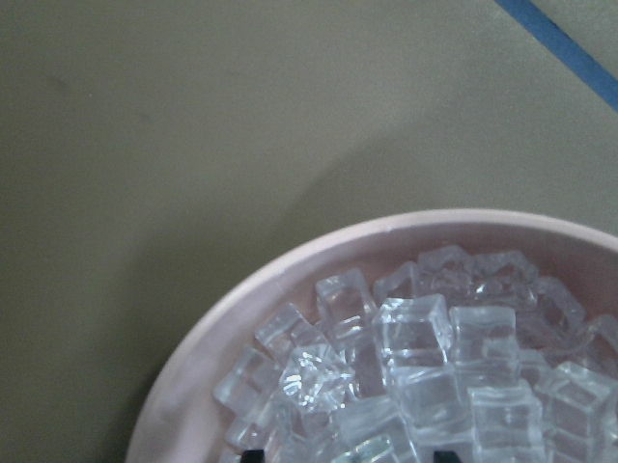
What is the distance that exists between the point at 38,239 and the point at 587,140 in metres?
0.275

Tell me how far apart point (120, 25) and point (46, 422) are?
212mm

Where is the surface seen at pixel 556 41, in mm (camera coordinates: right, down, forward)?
(112, -86, 203)

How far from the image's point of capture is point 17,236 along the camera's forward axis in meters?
0.233

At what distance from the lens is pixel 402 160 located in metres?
0.213

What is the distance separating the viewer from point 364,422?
0.160m

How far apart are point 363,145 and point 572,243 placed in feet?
0.353

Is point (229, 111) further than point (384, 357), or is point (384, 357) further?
point (229, 111)

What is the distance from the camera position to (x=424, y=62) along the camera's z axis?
0.208 m

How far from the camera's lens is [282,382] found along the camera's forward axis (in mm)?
171

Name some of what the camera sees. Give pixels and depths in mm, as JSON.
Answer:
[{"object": "pink bowl", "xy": [290, 265], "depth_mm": 123}, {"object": "ice", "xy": [425, 358], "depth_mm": 163}]

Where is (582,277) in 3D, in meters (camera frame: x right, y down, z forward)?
(0.095, 0.017, 0.155)

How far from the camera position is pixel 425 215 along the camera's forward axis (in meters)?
0.119

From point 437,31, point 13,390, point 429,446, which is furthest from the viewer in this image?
point 13,390

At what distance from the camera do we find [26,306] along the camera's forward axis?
237 millimetres

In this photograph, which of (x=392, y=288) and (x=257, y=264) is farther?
(x=257, y=264)

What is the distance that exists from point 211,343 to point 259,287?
0.040 meters

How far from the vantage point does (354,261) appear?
0.592 feet
